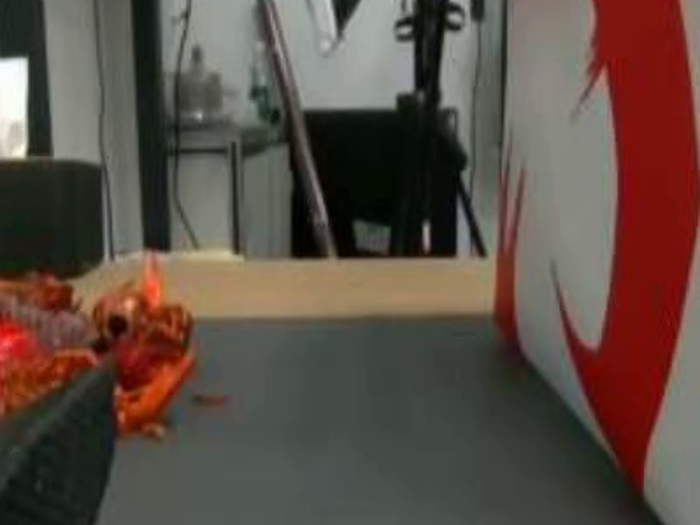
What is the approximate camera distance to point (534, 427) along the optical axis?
36.4 centimetres

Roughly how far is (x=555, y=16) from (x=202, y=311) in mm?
339

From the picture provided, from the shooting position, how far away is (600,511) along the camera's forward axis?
283mm

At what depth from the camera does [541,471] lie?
31.8 cm

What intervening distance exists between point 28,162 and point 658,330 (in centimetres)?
59.7

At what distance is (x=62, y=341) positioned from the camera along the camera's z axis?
1.365ft

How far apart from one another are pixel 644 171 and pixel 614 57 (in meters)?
0.04

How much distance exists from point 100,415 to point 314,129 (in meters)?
2.74

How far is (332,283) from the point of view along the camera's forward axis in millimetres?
698

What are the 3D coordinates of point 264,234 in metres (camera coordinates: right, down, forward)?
(-0.232, -0.054, 2.359)

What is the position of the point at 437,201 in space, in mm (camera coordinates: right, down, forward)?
(253, -128, 2421)

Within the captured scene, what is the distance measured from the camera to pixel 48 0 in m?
1.10

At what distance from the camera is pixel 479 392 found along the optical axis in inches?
16.12

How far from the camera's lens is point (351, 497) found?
302 mm

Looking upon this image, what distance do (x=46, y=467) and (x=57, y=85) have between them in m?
1.10

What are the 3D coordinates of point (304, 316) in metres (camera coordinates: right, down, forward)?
(-0.030, 0.029, 0.584)

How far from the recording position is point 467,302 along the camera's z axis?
1.978 ft
